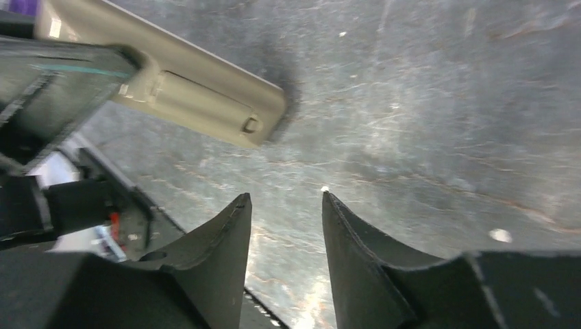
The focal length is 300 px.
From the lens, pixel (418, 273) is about 4.3 cm away.
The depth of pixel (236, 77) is 17.2 cm.
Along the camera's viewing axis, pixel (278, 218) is 22.6 cm out.
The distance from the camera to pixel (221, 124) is 18.3 cm.
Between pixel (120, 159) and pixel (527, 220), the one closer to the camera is pixel (527, 220).
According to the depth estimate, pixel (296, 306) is 22.9 cm from the camera.
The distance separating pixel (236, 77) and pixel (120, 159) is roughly 27.4 cm.
